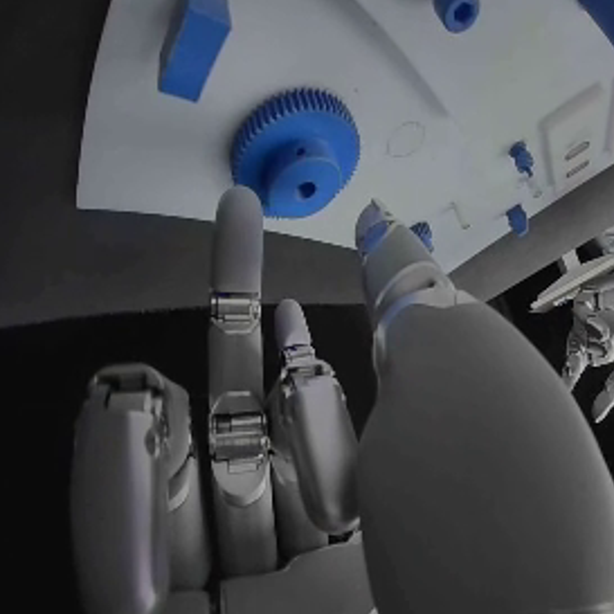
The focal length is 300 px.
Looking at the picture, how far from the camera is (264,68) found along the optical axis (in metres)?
0.108

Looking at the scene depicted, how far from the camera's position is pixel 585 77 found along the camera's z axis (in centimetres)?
12.0

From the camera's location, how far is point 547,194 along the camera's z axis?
0.254 meters

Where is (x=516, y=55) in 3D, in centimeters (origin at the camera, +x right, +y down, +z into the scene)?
(9.6, -10.8, 11.1)

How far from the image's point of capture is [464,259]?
0.354 metres

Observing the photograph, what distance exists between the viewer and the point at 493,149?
7.06 inches

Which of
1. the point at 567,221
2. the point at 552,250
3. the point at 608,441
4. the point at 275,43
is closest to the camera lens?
the point at 275,43

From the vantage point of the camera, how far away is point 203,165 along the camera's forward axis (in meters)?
0.136

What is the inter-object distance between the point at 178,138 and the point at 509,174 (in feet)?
0.789

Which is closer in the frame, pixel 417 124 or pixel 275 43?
pixel 275 43

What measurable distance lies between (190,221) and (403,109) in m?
0.121

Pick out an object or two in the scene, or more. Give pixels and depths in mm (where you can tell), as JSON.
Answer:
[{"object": "blue block", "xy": [192, 39]}, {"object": "gear", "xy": [293, 156], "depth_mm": 125}]

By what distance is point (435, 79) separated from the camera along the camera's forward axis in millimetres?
124

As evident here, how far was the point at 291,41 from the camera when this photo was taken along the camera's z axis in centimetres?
10.1

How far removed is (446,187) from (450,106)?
2.92 inches

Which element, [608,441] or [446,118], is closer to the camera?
[446,118]

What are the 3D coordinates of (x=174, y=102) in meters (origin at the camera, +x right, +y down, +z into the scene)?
(-0.053, -0.063, 0.105)

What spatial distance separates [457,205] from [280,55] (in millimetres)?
189
